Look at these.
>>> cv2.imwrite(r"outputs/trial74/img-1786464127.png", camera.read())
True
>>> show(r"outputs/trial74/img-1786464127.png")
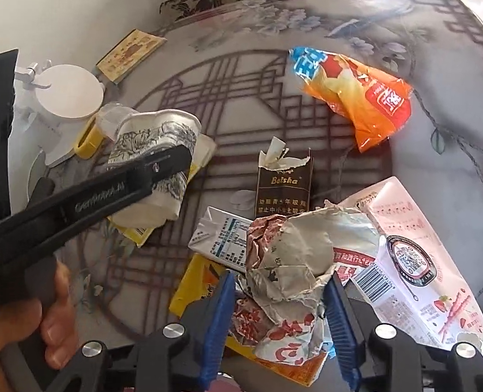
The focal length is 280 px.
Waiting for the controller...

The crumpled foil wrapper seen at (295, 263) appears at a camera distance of 0.113 metres.
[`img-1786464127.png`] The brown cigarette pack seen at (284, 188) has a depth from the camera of 0.235 metres.
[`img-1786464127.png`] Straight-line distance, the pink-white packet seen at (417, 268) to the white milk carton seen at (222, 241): 0.137 metres.
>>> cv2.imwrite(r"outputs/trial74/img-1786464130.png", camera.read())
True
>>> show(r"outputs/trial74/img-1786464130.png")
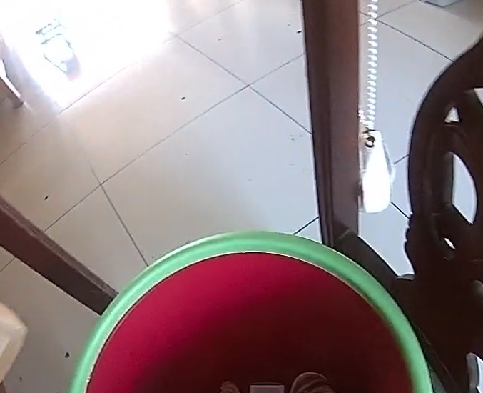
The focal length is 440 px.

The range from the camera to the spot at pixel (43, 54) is 2.185 metres.
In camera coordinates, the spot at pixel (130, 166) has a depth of 1.446 metres.
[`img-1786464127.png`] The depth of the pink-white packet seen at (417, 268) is 0.142 metres.
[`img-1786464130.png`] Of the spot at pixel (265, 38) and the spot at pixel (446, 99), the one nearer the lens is the spot at pixel (446, 99).
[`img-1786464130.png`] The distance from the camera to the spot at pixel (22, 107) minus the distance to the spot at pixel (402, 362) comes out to 1.737 metres.
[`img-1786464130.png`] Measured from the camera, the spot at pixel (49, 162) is 1.620 metres away.
